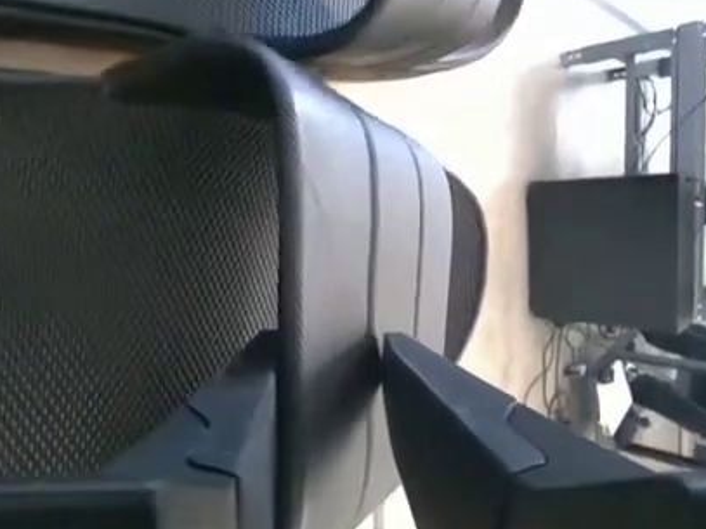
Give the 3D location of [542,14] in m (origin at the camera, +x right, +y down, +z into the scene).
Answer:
(0.810, -1.080, 2.516)

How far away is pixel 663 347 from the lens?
9.725 feet

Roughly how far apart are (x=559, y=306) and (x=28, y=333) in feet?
8.172

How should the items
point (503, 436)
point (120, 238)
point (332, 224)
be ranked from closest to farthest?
point (503, 436)
point (332, 224)
point (120, 238)

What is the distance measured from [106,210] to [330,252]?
5.2 centimetres

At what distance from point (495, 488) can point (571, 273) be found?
97.18 inches

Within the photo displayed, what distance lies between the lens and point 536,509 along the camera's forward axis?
0.191 feet

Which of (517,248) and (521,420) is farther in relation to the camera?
(517,248)

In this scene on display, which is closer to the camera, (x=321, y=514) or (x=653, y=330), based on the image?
(x=321, y=514)

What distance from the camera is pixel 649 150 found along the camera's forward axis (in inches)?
116.13

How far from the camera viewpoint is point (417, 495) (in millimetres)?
89

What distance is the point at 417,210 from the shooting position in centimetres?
13.0

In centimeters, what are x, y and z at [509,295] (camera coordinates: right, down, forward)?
(63.2, 12.8, 239.2)

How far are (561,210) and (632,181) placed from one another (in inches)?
10.75

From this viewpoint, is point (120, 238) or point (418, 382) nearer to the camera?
point (418, 382)

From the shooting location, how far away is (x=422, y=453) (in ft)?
0.284

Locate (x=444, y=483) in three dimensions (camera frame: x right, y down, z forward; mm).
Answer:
(12, 30, 79)

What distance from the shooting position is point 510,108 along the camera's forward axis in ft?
7.700

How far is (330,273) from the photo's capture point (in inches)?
3.69

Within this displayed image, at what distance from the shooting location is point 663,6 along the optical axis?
10.393ft

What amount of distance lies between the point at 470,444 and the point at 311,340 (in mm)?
30

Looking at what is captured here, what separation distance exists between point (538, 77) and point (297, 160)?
2.670 m

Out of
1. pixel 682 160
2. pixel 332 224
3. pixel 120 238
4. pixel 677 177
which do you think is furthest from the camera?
pixel 682 160
